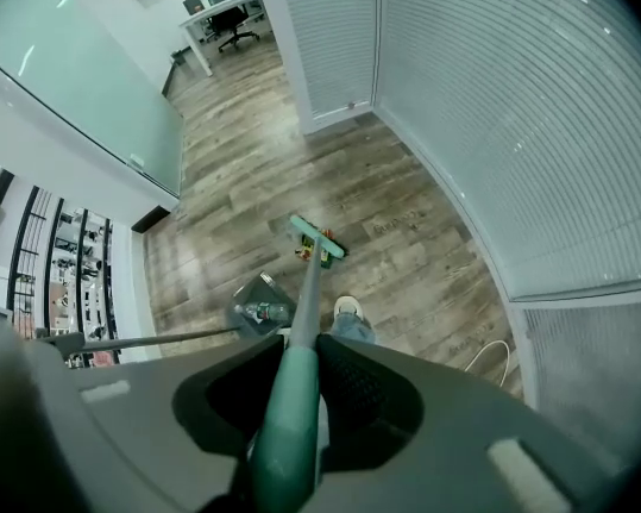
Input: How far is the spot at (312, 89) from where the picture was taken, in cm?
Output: 67.4 cm from the camera.
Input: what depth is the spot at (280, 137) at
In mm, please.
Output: Maybe 918 mm.
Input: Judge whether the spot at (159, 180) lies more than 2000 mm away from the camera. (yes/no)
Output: no
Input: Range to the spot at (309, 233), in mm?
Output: Maybe 613 mm.
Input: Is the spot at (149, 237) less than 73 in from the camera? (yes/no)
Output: yes
